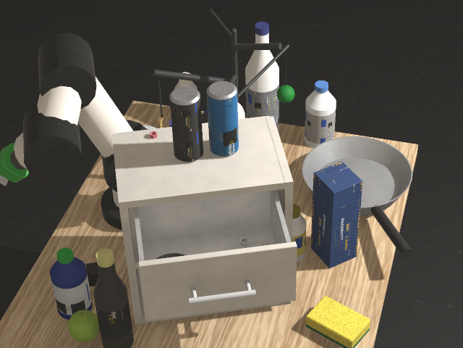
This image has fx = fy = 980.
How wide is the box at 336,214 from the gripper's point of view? 0.1 m
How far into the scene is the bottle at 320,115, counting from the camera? 2.2 m
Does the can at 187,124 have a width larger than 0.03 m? yep
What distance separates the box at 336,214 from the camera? 1.9 m
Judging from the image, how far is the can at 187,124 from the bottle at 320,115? 0.6 m
